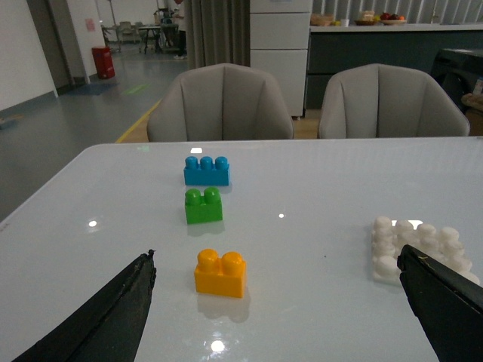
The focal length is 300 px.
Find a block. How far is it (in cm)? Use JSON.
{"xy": [220, 273], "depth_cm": 38.3}
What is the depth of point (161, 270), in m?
0.446
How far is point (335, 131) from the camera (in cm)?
98.3
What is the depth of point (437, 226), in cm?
51.8
